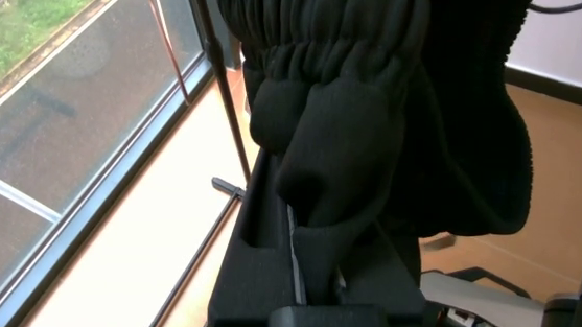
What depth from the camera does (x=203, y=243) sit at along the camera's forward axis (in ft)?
4.063

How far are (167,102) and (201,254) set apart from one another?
25.35 inches

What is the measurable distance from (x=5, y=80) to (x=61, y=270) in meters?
0.674

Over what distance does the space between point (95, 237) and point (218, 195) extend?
470 mm

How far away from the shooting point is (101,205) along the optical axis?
1210 mm

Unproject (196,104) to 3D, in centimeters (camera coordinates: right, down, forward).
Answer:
(-42.0, -26.3, 150.2)

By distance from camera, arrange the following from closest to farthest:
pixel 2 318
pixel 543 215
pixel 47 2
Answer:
pixel 47 2
pixel 2 318
pixel 543 215

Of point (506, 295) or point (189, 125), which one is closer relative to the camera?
point (506, 295)

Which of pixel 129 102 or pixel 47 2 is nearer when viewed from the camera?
pixel 47 2

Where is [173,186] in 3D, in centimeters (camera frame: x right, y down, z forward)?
(-46.1, 9.0, 132.2)

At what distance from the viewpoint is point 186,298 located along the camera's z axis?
45.65 inches

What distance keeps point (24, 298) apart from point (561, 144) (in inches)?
80.76

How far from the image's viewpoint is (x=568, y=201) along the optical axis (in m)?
1.308

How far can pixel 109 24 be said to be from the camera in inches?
41.13

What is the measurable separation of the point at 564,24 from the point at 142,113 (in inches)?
65.80

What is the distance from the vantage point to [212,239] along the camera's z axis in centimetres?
125.3

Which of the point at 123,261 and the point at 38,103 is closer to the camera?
the point at 38,103

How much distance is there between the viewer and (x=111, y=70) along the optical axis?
113.1cm

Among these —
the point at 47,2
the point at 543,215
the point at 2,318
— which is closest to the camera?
the point at 47,2

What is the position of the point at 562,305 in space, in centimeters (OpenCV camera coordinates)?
(35.7, 18.7, 46.9)

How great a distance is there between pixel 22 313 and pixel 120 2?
106.8 centimetres

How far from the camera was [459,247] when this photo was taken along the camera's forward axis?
4.027ft

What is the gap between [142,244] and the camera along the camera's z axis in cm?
121.1
